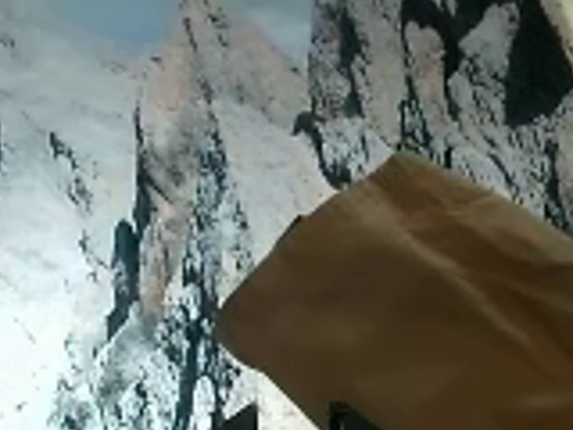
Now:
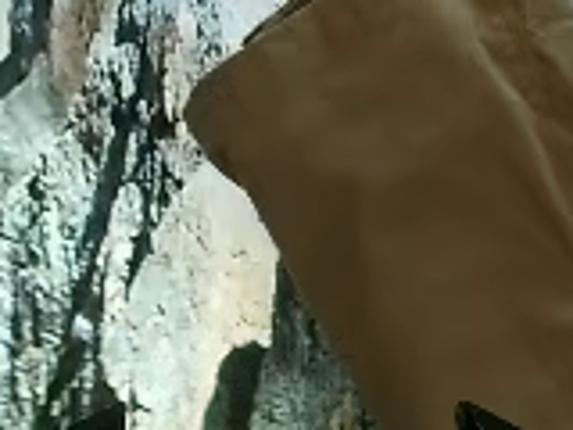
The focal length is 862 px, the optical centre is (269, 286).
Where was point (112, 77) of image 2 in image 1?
[183, 308]
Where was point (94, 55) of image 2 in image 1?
[169, 296]
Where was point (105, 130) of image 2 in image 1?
[182, 344]
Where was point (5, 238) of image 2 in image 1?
[124, 425]
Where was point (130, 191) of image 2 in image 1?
[204, 382]
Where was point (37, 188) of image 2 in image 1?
[141, 389]
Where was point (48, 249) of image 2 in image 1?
[153, 429]
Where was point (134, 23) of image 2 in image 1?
[193, 270]
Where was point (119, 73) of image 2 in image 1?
[187, 304]
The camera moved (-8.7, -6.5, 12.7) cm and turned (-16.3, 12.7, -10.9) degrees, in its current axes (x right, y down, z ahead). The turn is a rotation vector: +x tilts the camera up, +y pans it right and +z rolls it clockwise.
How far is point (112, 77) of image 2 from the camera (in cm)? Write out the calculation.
In image 1: (183, 308)
Lens distortion: small
With the camera's turn undone = (183, 308) rotated by (16.3, -12.7, 10.9) degrees = (-3, 15)
Disparity in x = -3 - 112 = -115 px
Pixels from centre = -3 - 269 = -272 px
Depth = (focal length * move right - pixels from centre * move ahead) / disparity = (862 * (-8.7) - (-272) * 12.7) / (-115) = (-7499.4 - (-3454.4)) / (-115) = -4045 / (-115) = 35.2 cm
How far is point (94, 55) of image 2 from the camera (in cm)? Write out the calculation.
In image 1: (169, 296)
Lens distortion: small
With the camera's turn undone = (169, 296) rotated by (16.3, -12.7, 10.9) degrees = (-17, -2)
Disparity in x = -17 - 94 = -111 px
Pixels from centre = -17 - 269 = -286 px
Depth = (focal length * move right - pixels from centre * move ahead) / disparity = (862 * (-8.7) - (-286) * 12.7) / (-111) = (-7499.4 - (-3632.2)) / (-111) = -3867.2 / (-111) = 34.8 cm
